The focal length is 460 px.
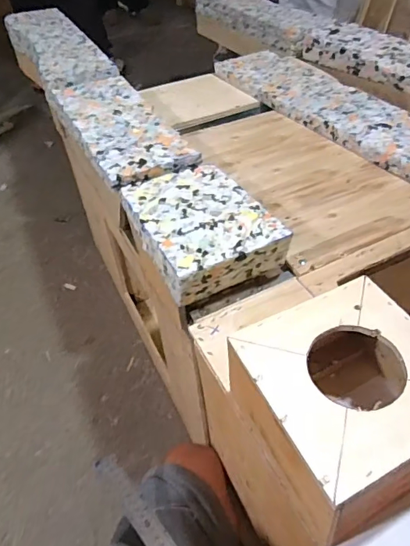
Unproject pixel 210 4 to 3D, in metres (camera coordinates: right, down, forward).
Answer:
(0.017, -0.911, 1.466)

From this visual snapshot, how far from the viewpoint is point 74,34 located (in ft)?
4.014

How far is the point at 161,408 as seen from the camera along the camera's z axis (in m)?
0.995

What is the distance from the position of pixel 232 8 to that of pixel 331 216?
3.362 feet

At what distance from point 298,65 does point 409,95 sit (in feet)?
0.979

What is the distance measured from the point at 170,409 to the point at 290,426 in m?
0.641

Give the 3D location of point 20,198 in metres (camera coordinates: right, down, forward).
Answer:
(-0.610, -0.252, 1.552)

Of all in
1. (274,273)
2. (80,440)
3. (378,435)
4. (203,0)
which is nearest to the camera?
(378,435)

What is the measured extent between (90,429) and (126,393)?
0.099 metres

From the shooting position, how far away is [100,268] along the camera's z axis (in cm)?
129.2

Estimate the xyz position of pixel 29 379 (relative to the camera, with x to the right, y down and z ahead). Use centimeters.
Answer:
(-38.3, 23.1, 106.7)

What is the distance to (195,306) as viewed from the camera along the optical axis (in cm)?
62.3

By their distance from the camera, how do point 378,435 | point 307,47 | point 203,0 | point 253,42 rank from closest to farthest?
point 378,435 → point 307,47 → point 253,42 → point 203,0

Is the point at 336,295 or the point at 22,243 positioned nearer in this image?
the point at 336,295

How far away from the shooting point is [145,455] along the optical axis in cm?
94.3

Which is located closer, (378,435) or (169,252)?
(378,435)

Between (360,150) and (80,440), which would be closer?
(360,150)

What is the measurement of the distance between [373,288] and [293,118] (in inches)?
23.32

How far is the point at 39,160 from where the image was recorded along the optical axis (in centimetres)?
166.2

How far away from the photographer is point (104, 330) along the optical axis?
115.7 cm

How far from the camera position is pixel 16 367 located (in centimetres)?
109.7

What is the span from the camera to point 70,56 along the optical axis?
1.102m

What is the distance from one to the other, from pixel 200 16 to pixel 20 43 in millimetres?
631
